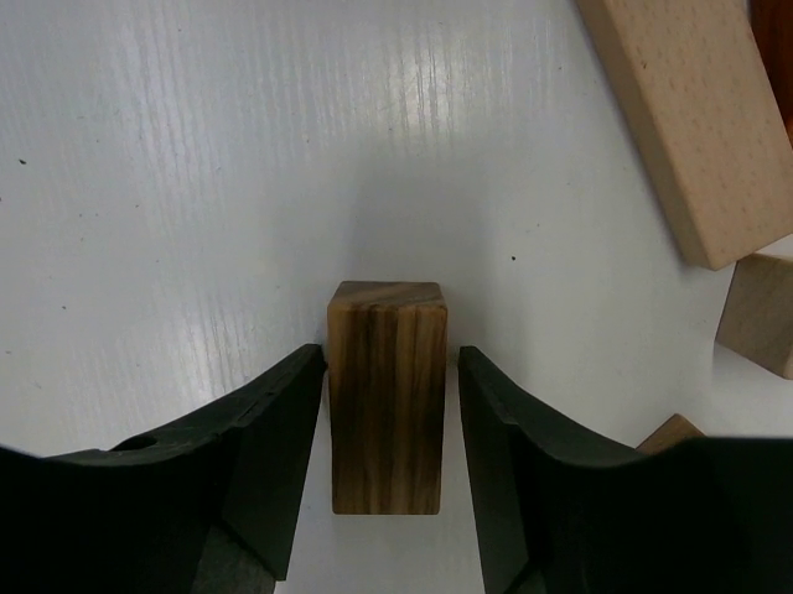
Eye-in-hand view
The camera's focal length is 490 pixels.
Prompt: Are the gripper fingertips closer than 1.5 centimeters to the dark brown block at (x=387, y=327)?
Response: no

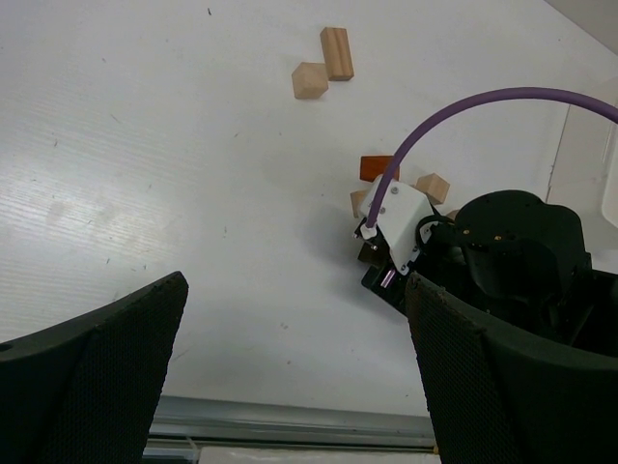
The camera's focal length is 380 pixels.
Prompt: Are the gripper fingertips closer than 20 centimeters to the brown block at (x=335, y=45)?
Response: no

